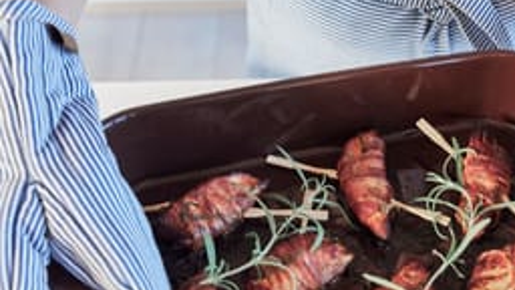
**How far from the camera would you say the wooden skewer @ column 334, row 176 is in m? Just the number.**
1.039

**The brown roasting pan — depth in m? Just the number.**
1.061

**Distance of the point at column 17, row 210 from the lens in m? Just the number.**
0.857

